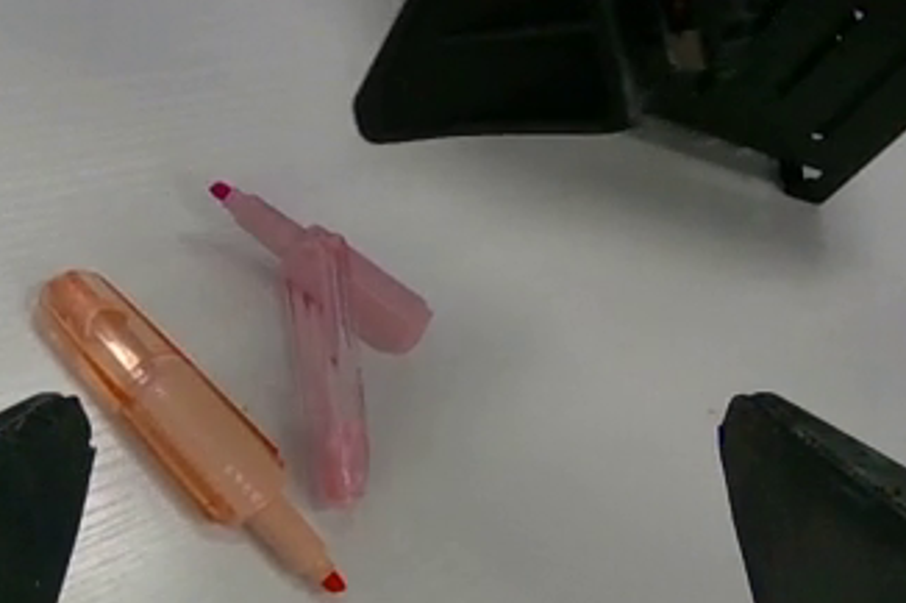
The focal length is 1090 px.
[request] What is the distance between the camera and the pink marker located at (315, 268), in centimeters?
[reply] 33.3
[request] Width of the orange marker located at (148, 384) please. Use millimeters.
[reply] 23
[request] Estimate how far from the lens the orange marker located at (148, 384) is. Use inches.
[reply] 11.6
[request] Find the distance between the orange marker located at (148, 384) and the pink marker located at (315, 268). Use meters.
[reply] 0.064
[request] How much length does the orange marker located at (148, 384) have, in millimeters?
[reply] 117
